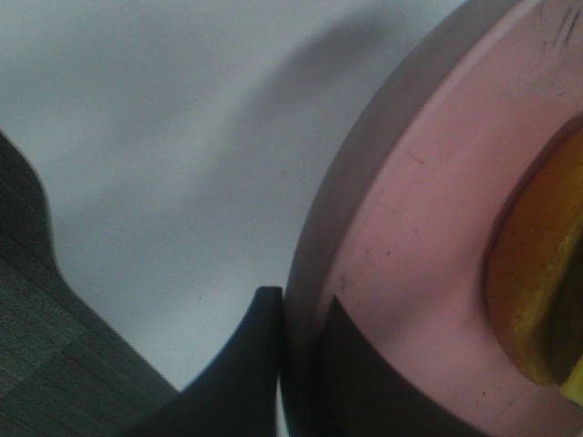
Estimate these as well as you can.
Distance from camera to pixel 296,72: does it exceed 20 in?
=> No.
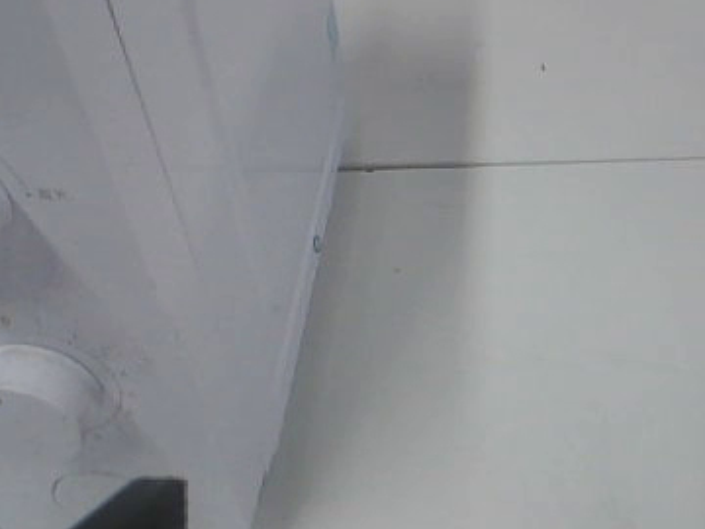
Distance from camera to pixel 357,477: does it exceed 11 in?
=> Yes.
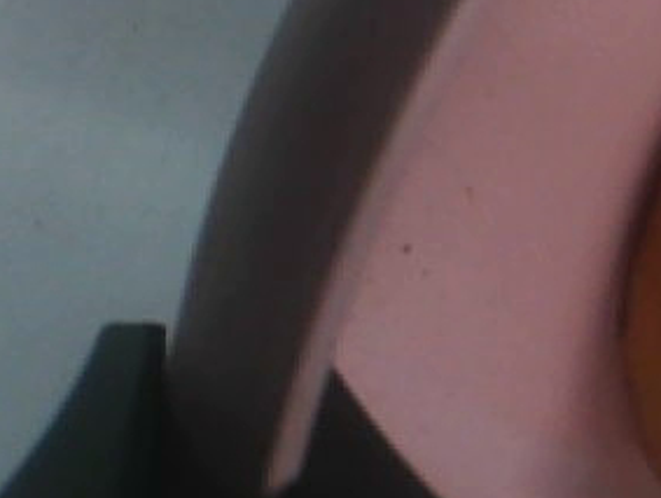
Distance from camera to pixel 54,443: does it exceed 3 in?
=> Yes.
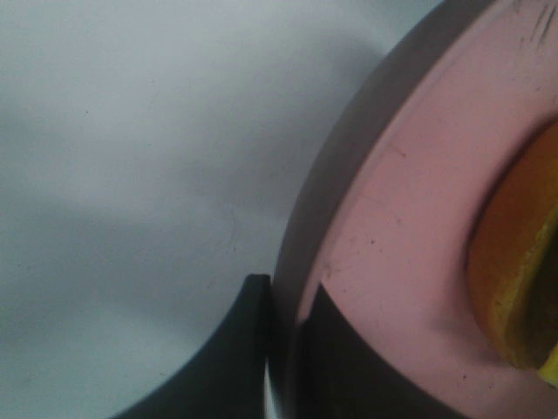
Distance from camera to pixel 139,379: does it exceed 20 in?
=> No.
